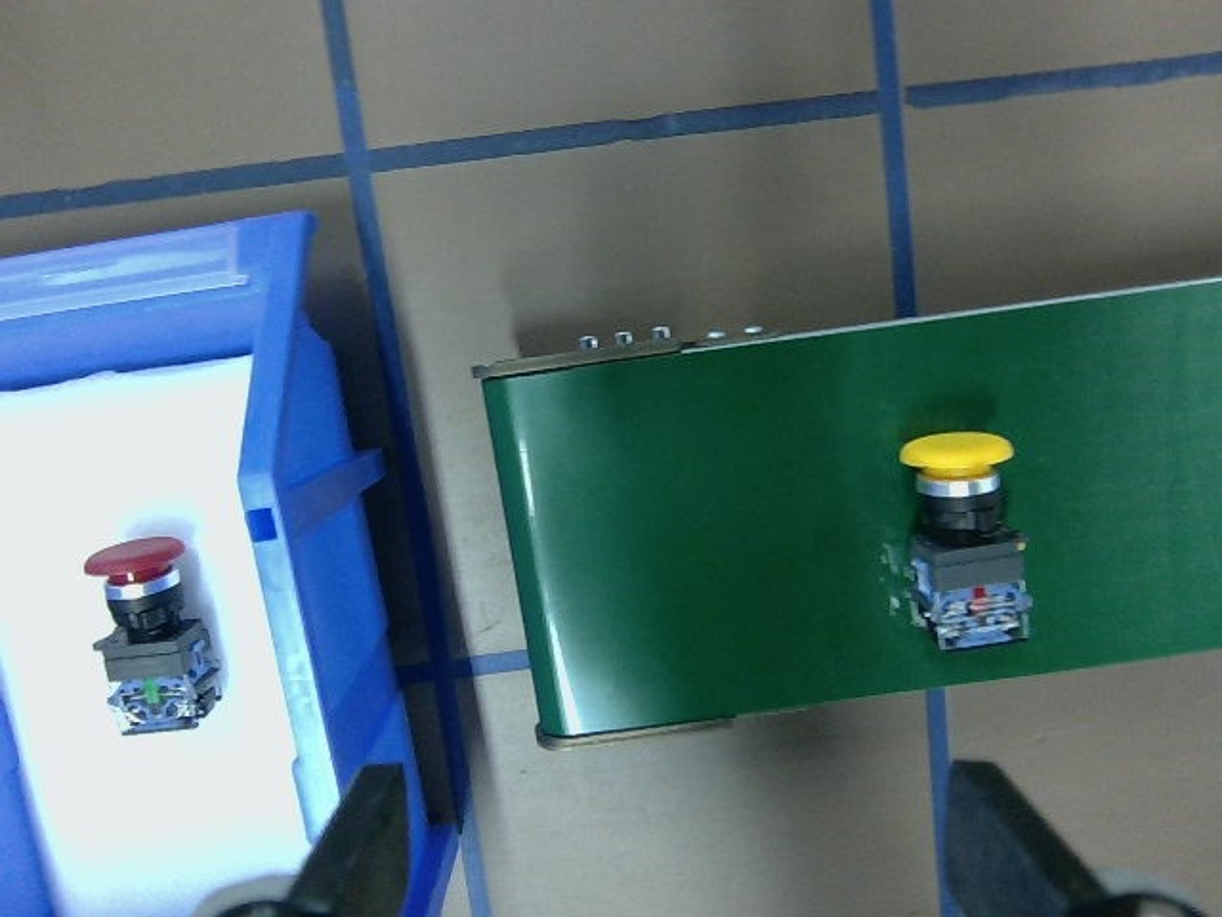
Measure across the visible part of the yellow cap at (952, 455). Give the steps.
Physical size ≈ 4.0 cm
Edge pixels: (900, 455), (1011, 455)
Size in the image = 1011 - 900 = 111 px
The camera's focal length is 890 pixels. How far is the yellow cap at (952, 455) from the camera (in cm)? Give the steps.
Depth = focal length · physical size / size in the image = 890 · 4.0 / 111 = 32.1 cm
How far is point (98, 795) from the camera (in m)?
0.404
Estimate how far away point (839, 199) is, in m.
0.401
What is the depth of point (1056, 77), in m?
0.395
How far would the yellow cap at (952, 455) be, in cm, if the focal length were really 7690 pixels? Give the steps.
Depth = focal length · physical size / size in the image = 7690 · 4.0 / 111 = 277.1 cm
